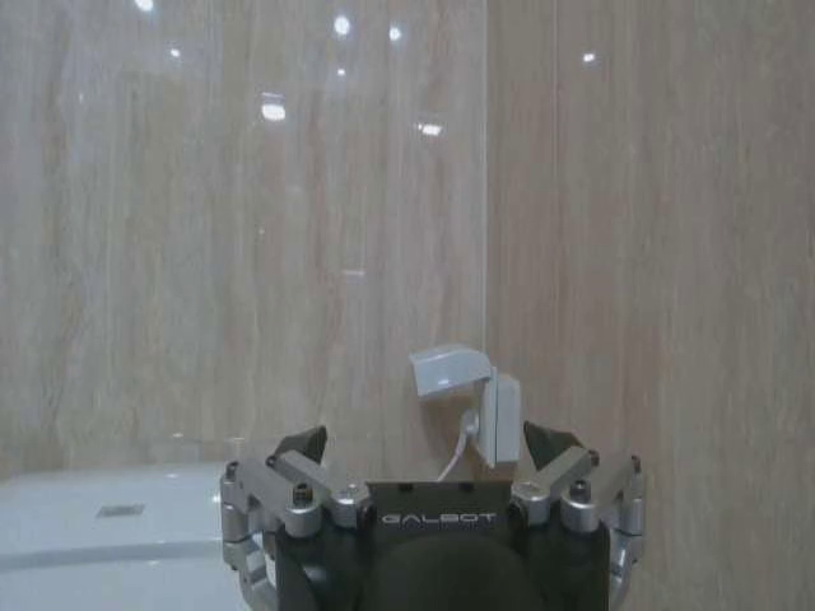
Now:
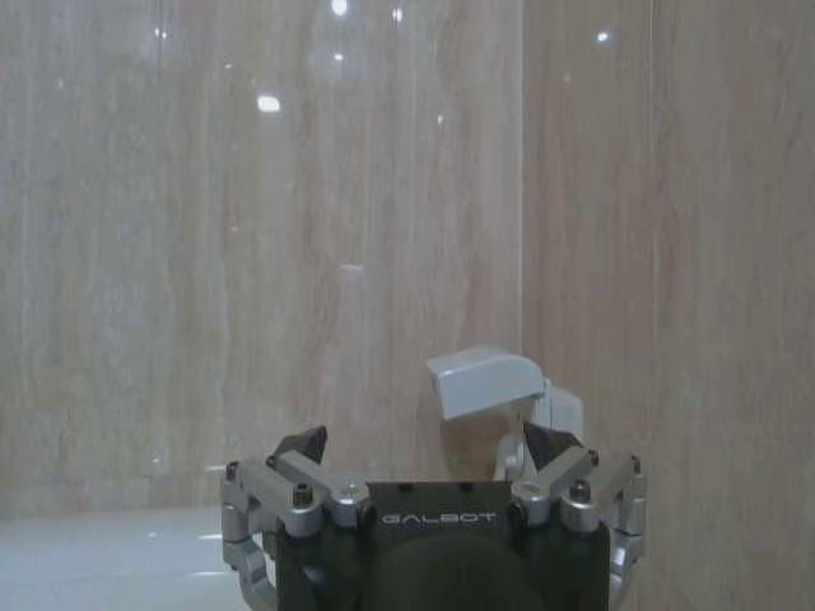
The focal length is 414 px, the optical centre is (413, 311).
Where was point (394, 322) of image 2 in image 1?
[385, 326]
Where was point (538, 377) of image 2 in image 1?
[487, 365]
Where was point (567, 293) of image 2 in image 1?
[516, 303]
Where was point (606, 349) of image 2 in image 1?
[538, 345]
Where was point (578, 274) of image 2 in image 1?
[523, 289]
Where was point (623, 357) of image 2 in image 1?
[547, 350]
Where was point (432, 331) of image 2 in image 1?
[414, 333]
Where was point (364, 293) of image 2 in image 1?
[362, 303]
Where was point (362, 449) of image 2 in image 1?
[360, 423]
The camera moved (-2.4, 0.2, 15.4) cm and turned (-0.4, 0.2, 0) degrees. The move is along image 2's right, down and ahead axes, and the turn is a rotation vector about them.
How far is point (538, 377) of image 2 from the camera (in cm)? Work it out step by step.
In image 1: (487, 365)
Lens distortion: small, but non-square pixels can throw off triangulation
Depth by eye ≈ 40.0 cm
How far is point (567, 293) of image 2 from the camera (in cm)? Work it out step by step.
In image 1: (516, 303)
Lens distortion: small
Without the rotation = (516, 303) rotated by (0.4, -0.2, 0) degrees = (514, 300)
Shift in x = 514 - 567 = -53 px
Pixels from centre = 514 - 413 = 101 px
Depth = (focal length × move right - pixels from centre × move ahead) / shift = (414 × (-2.4) - 101 × 15.4) / (-53) = (-993.6 - 1555.4) / (-53) = -2549 / (-53) = 48.1 cm
